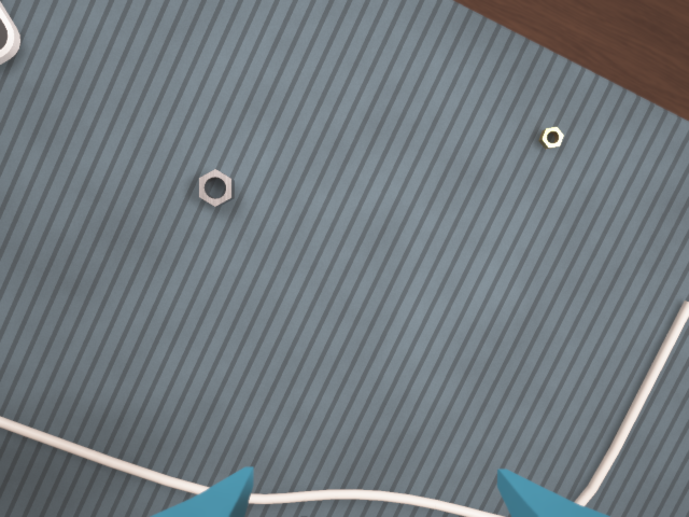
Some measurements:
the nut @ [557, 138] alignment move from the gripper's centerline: Right 10.1 cm, up 11.7 cm.
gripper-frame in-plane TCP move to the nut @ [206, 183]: Left 7.8 cm, up 9.3 cm.
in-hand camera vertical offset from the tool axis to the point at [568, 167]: Up 10.2 cm.
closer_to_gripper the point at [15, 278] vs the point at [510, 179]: The point at [510, 179].
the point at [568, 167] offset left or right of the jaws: Right 10.8 cm.
